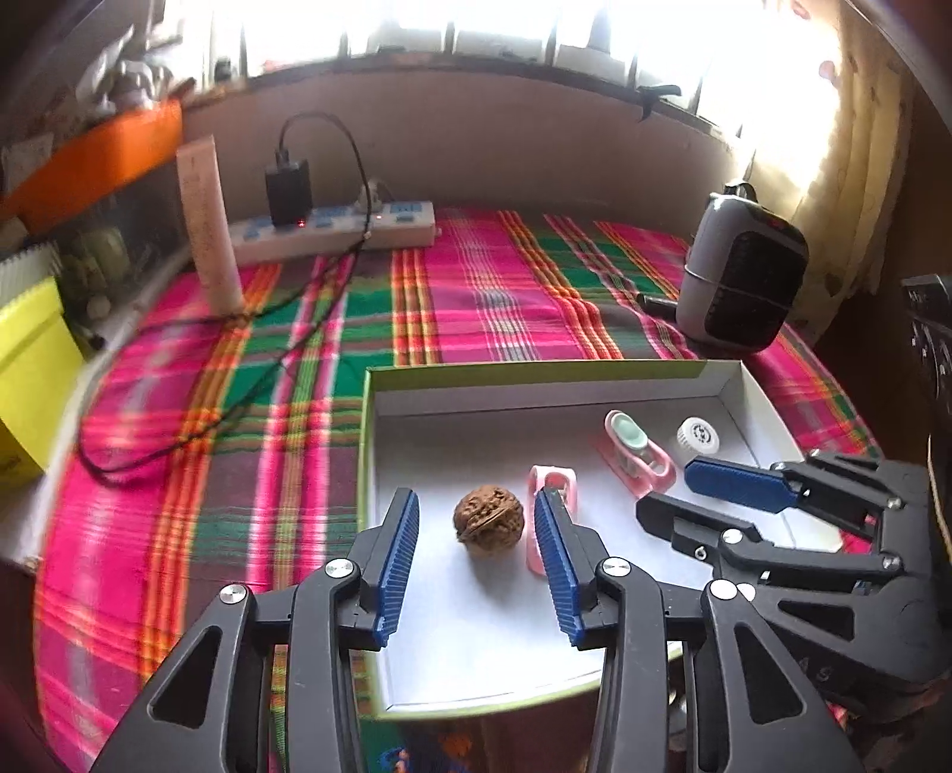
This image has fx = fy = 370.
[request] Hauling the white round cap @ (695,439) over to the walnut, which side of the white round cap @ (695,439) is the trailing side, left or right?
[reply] right
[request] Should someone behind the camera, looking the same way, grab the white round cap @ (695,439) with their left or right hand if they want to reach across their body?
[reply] left
